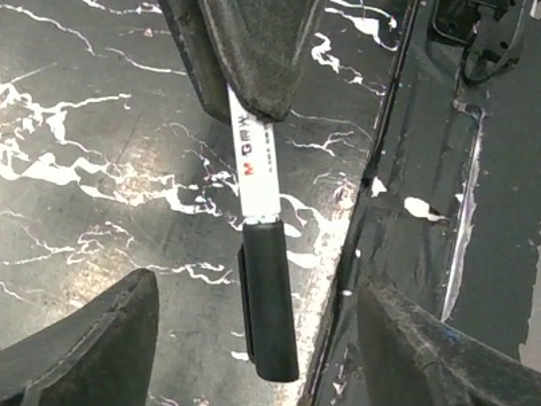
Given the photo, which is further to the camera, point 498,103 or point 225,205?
point 498,103

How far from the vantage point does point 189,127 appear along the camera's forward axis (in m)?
0.366

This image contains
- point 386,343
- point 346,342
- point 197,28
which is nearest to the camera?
point 386,343

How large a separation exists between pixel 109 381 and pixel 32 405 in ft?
0.107

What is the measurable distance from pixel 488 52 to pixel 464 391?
38.6 centimetres

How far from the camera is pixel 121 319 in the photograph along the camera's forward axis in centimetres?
10.6

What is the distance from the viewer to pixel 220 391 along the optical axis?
318 mm

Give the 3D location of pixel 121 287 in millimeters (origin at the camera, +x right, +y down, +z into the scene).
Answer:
(-33, 18, 125)

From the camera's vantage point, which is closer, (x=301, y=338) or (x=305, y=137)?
(x=301, y=338)

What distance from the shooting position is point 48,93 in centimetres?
35.7

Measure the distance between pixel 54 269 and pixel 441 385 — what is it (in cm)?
28.7

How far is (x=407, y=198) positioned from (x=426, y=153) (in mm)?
37

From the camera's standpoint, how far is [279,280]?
14.6cm

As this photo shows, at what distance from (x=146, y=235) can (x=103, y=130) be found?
72mm

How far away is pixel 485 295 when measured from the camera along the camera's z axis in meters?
0.361

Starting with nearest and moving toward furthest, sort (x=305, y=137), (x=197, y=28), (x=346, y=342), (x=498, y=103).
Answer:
(x=197, y=28) < (x=346, y=342) < (x=305, y=137) < (x=498, y=103)

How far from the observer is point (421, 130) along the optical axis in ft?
1.297

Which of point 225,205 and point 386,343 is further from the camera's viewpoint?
point 225,205

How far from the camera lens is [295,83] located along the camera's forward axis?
14.1cm

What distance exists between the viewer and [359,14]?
1.361 ft

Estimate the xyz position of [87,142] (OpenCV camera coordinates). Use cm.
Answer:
(-11.1, -3.7, 35.1)

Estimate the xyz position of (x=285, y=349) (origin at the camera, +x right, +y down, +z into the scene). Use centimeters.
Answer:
(0.4, 3.7, 14.6)

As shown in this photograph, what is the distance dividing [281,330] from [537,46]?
37.6 centimetres
